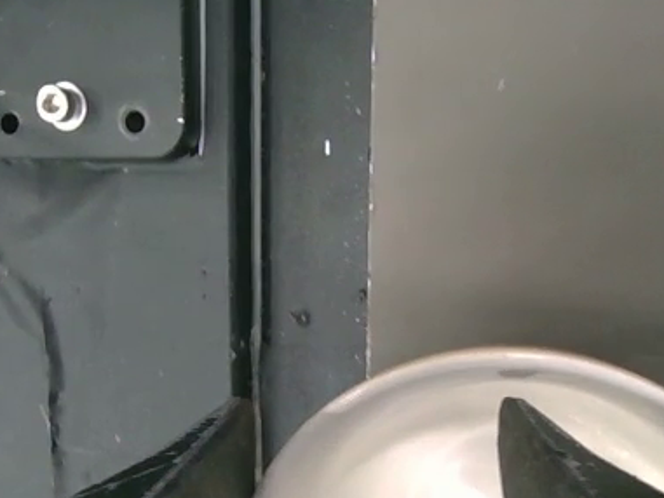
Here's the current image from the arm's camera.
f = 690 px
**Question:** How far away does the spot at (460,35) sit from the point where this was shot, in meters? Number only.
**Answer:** 0.181

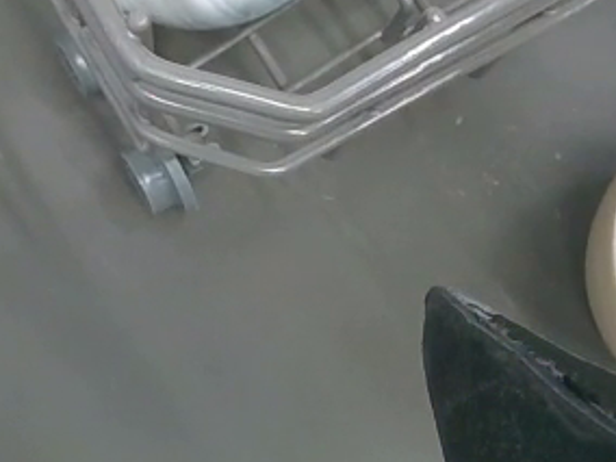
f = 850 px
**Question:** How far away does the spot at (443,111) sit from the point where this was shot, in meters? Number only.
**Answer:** 0.344

